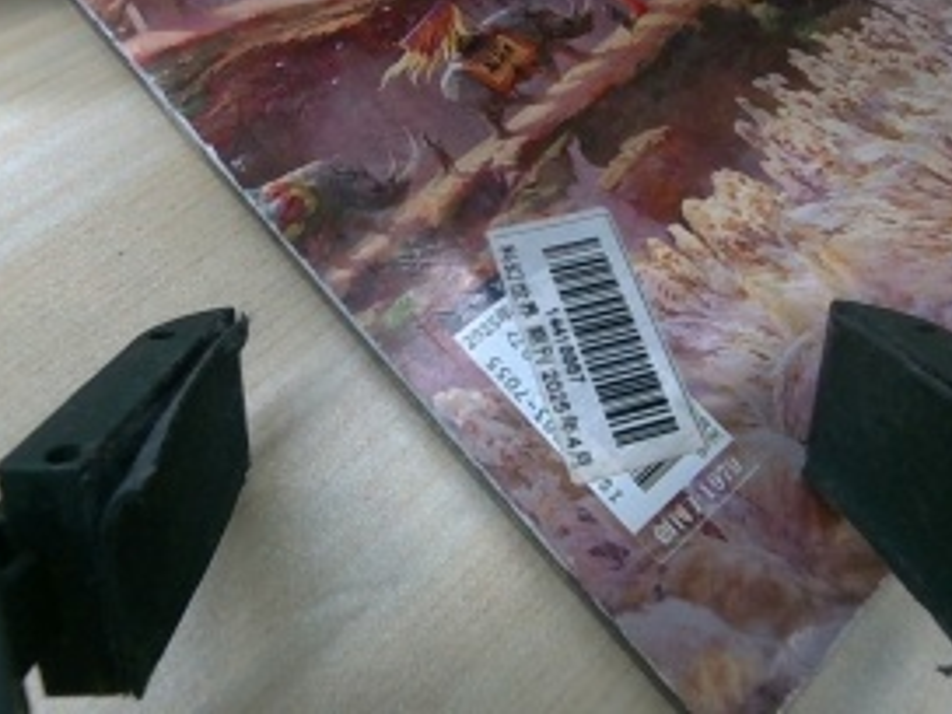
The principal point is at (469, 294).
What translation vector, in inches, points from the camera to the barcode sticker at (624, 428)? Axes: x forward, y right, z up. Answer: (4.0, 0.8, -0.7)
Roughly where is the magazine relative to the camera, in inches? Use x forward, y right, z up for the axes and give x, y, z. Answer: (5.0, 1.1, 1.2)
